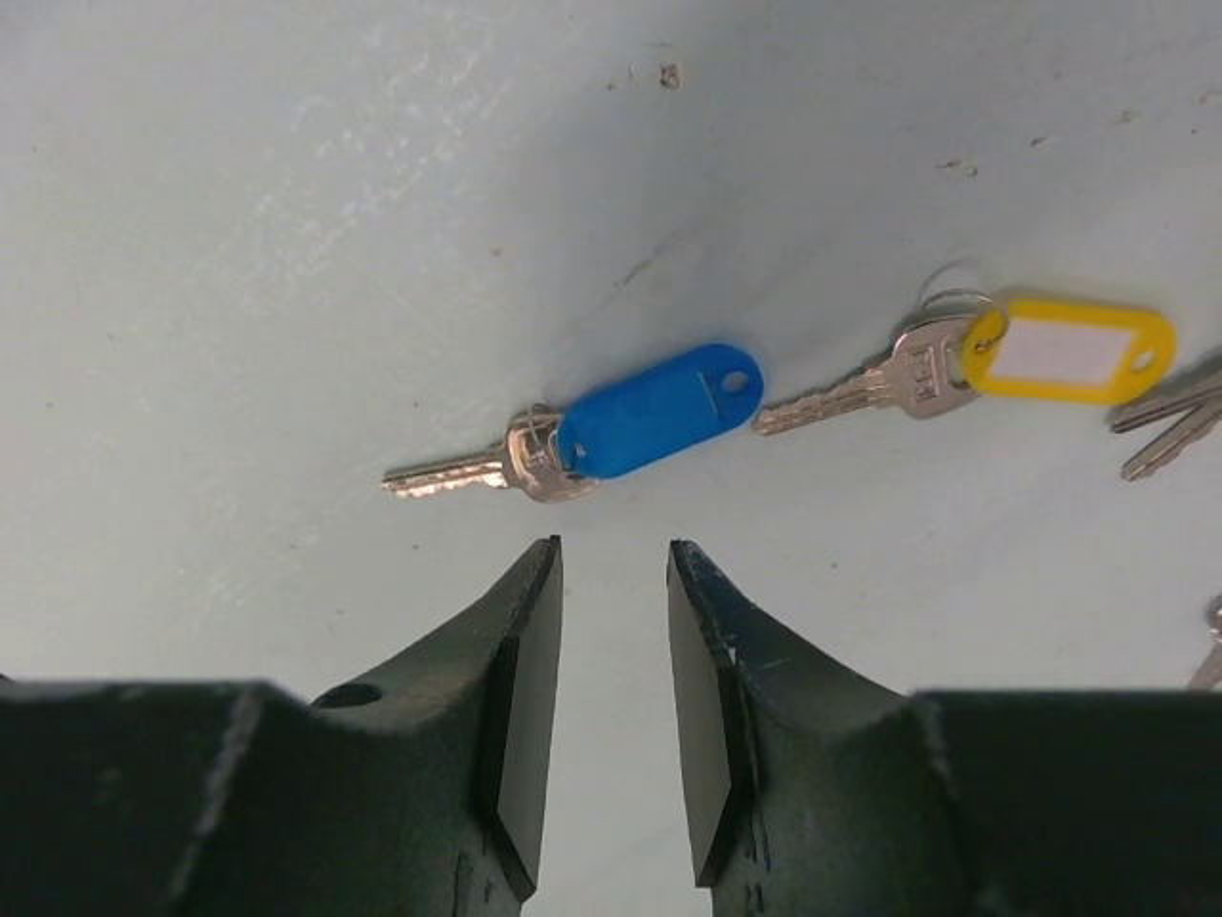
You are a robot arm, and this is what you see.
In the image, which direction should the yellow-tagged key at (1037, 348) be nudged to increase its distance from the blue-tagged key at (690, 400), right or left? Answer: right
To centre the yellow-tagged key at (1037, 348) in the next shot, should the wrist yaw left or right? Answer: right
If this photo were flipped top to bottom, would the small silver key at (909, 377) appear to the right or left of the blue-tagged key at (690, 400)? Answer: right
